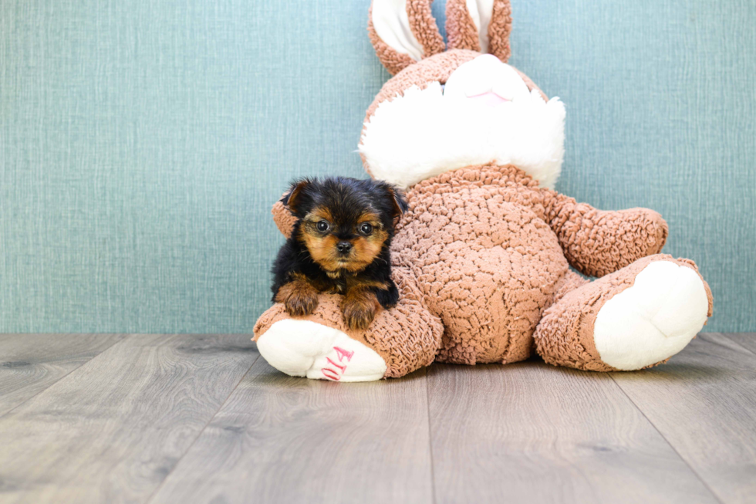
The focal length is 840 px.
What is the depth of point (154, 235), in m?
1.007
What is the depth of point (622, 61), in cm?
99.4
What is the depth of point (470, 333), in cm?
81.2
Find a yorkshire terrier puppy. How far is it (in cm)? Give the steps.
Location: (339, 248)
Endpoints: (311, 312), (356, 180)
Span in the image = sqrt((356 - 311)**2 + (312 - 180)**2) = 139 px
Real span ~ 12.5 cm
Distance = focal length * real span / span in the image = 840 * 12.5 / 139 = 75.5 cm
